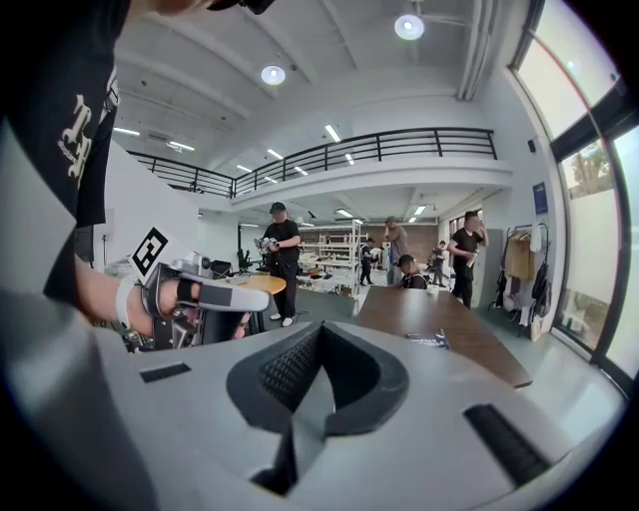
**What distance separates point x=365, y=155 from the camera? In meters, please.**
3.039 m

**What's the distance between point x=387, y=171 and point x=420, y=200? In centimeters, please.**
222.8 cm

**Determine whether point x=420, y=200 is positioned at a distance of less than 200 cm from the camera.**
no

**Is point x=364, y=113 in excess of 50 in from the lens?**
yes

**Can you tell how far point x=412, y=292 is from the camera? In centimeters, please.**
124.7 cm

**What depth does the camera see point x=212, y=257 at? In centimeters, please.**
521.7 cm

